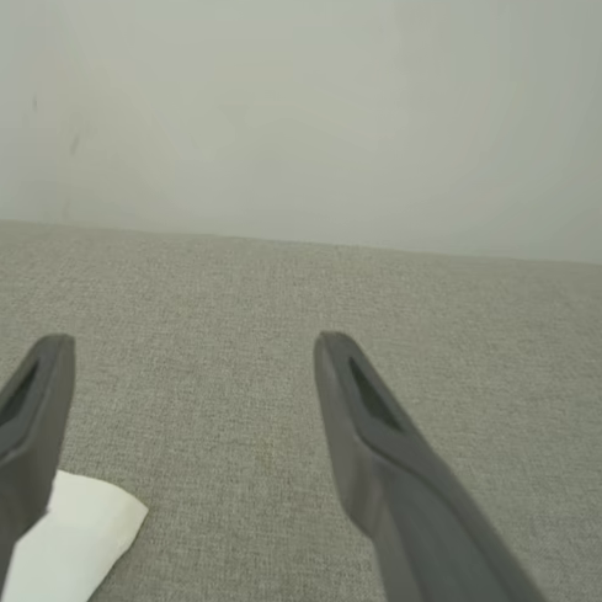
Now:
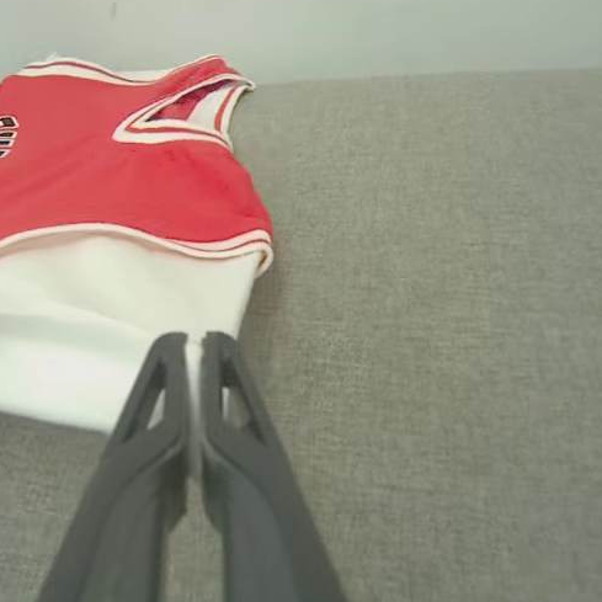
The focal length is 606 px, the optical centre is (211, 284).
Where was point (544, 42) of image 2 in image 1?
[436, 226]
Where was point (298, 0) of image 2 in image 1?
[239, 164]
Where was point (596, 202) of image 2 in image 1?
[499, 371]
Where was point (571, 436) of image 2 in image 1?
hidden
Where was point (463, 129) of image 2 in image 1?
[391, 299]
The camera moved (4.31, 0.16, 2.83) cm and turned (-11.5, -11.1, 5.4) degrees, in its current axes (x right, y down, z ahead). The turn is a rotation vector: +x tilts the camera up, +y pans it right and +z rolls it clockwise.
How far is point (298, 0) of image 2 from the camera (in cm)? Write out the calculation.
Match in image 1: (239, 164)
Lens distortion: small
Without the rotation = (239, 164) rotated by (11.5, 11.1, -5.4) degrees = (346, 17)
Disparity in x = 346 − 298 = 48 px
Pixels from centre = 346 − 211 = 135 px
Depth = (focal length × move right − pixels from centre × move ahead) ÷ disparity = (606 × 4.31 − 135 × 2.83) ÷ 48 = (2611.86 − 382.05) ÷ 48 = 2229.81 ÷ 48 = 46.5 cm
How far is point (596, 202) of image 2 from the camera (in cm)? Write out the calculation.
Match in image 1: (499, 371)
Lens distortion: small
Without the rotation = (499, 371) rotated by (11.5, 11.1, -5.4) degrees = (660, 215)
Disparity in x = 660 − 596 = 64 px
Pixels from centre = 660 − 211 = 449 px
Depth = (focal length × move right − pixels from centre × move ahead) ÷ disparity = (606 × 4.31 − 449 × 2.83) ÷ 64 = (2611.86 − 1270.67) ÷ 64 = 1341.19 ÷ 64 = 21.0 cm
